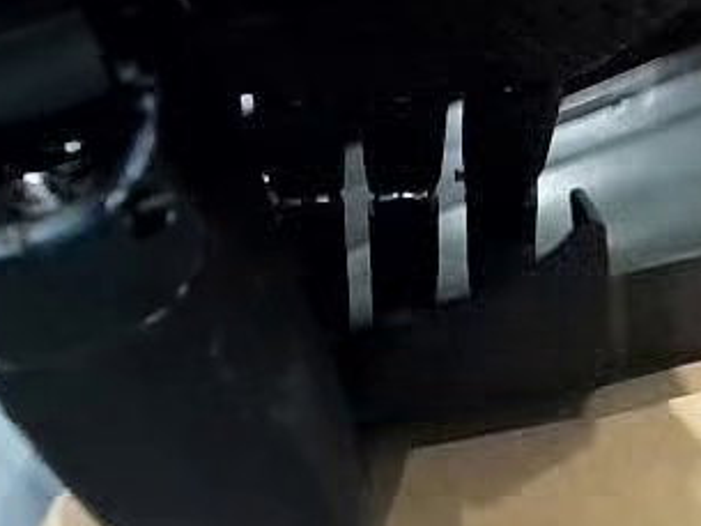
- Depth of the spot at (667, 331) from the viewer? Use a full sentence.
- The spot at (667, 331) lies at roughly 0.137 m from the camera.
- Check whether the distance from the camera to the spot at (532, 67) is below 0.04 m.
- no
- Find the depth of the spot at (249, 357). Use a full sentence.
- The distance between the lens and the spot at (249, 357) is 0.058 m.
- How far is the spot at (561, 389) from me, looking through this camera? Use a full sentence.
- The distance between the lens and the spot at (561, 389) is 0.134 m.
- What is the depth value of the spot at (247, 467)? Use a full sentence.
- Looking through the camera, the spot at (247, 467) is about 0.063 m away.
- distance camera the spot at (451, 354)
Use a full sentence.
- The camera sees the spot at (451, 354) at a depth of 0.120 m.
- Can you estimate how far the spot at (249, 357) is from the spot at (532, 67)? Use a full sentence.
- The Euclidean distance from the spot at (532, 67) to the spot at (249, 357) measures 0.036 m.
